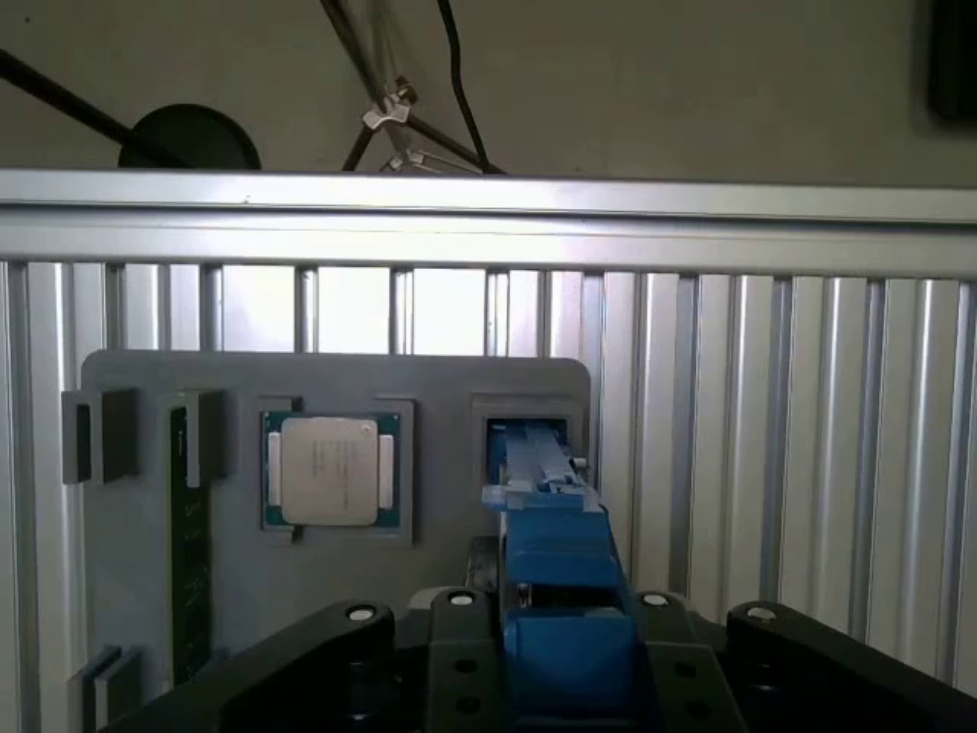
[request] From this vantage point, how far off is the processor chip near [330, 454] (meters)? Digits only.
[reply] 0.233
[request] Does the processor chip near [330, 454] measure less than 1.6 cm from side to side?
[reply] No
